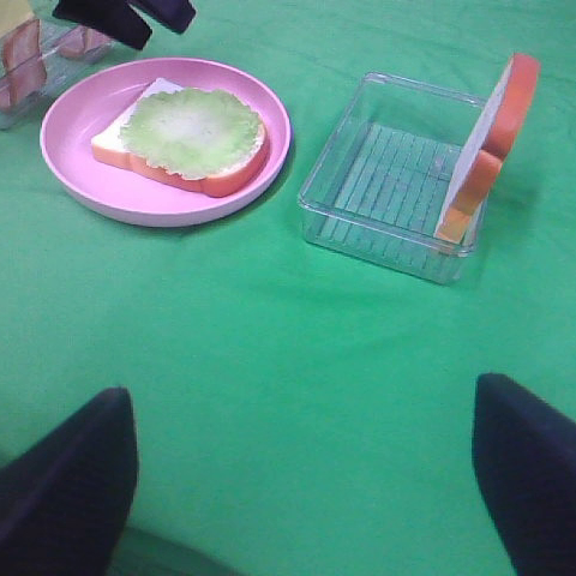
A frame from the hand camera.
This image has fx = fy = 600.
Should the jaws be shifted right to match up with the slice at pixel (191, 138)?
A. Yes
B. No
B
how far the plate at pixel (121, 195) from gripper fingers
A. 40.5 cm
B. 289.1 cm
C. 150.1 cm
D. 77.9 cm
A
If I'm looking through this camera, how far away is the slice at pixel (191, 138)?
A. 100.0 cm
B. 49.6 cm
B
